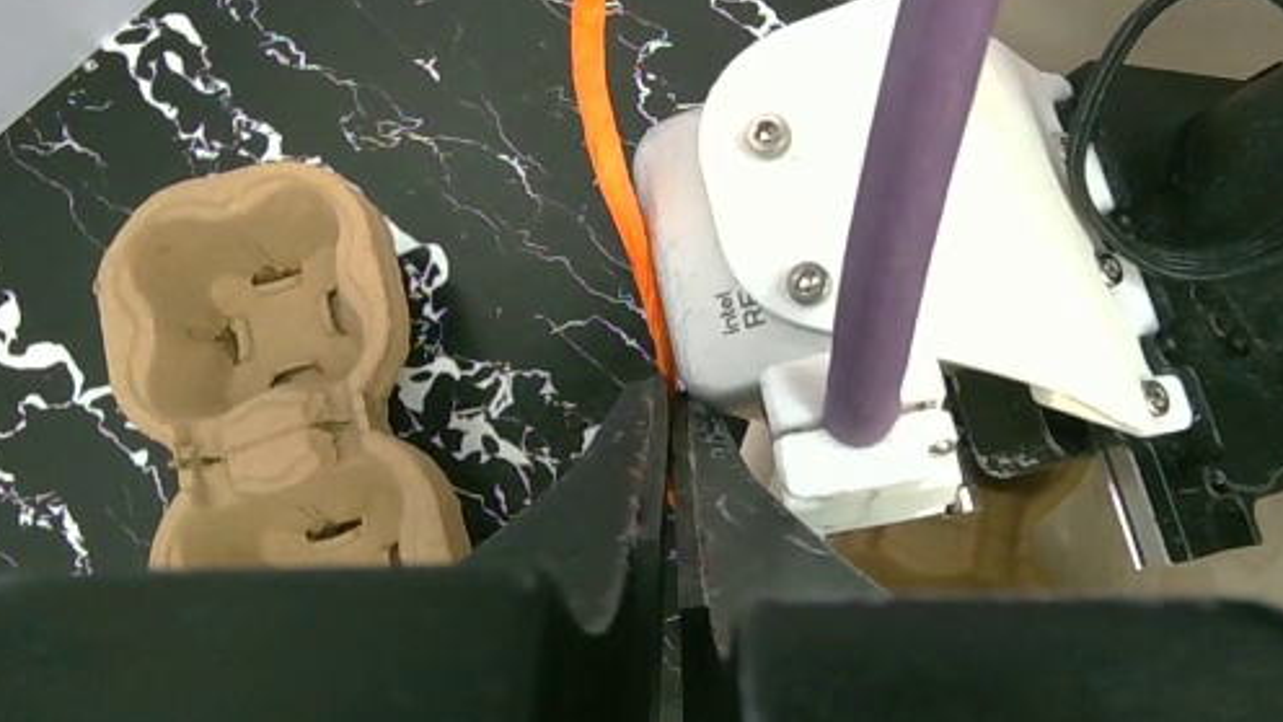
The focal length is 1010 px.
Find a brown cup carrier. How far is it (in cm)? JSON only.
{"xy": [249, 288], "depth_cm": 41.8}
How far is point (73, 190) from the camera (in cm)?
46.9
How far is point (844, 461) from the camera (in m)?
0.105
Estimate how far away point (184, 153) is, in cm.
47.1
